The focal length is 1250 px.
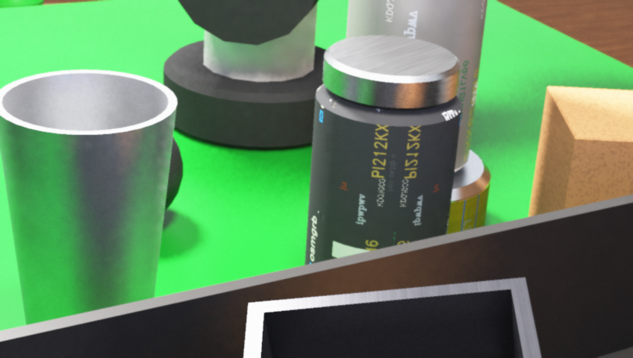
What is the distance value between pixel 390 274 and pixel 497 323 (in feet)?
0.22

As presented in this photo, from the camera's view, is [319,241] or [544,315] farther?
[319,241]

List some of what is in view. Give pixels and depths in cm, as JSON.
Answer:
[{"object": "cup", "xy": [86, 187], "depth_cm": 44.8}]

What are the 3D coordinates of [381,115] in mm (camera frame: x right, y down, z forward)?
(27, -26, 510)

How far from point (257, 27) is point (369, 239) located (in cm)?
20.5

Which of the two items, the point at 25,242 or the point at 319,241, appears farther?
the point at 319,241

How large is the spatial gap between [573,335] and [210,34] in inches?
12.19

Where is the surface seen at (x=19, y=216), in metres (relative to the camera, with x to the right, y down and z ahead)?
(-0.111, 0.014, 0.465)

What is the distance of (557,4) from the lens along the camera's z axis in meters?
3.61

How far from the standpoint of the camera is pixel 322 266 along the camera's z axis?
0.43 meters

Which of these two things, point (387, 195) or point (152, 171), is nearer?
point (152, 171)

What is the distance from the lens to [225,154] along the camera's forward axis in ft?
2.33

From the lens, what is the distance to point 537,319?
0.50 meters

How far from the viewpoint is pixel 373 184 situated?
52.0 centimetres

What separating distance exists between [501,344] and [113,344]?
12.4cm

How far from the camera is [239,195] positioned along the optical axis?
2.171 ft

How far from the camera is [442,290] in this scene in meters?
0.39

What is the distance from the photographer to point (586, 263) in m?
0.50
